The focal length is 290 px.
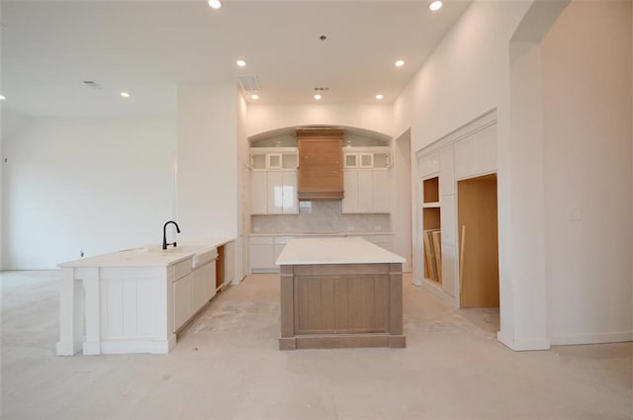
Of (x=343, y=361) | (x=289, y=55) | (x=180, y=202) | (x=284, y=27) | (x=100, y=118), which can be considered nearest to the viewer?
(x=343, y=361)

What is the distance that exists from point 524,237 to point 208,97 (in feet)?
15.8

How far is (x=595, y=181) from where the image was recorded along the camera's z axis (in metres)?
2.56

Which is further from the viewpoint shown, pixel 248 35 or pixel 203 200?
pixel 203 200

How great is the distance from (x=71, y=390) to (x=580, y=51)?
189 inches

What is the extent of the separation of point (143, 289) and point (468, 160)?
11.6 ft

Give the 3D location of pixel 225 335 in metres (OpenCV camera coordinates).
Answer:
(-0.90, 1.24, 2.83)

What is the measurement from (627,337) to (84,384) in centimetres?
441

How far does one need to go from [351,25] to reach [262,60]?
4.68 ft

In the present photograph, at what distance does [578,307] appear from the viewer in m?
2.54

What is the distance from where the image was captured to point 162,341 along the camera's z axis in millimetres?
2471

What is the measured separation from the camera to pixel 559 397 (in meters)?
1.79

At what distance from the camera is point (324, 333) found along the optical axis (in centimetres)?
256

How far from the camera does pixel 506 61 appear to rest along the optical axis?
8.22 ft

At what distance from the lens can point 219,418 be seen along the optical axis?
164 cm

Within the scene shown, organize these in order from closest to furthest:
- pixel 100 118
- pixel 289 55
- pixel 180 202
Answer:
1. pixel 289 55
2. pixel 180 202
3. pixel 100 118

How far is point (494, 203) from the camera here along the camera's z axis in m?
3.53

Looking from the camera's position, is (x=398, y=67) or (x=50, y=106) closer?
(x=398, y=67)

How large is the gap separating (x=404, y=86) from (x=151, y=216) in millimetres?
5813

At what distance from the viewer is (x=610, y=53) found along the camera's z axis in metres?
2.58

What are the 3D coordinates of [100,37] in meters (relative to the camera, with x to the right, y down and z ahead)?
(-2.62, -2.10, 3.50)

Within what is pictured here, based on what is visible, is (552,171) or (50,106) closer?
(552,171)

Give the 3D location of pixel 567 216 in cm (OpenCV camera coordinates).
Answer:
(222, 6, 255)
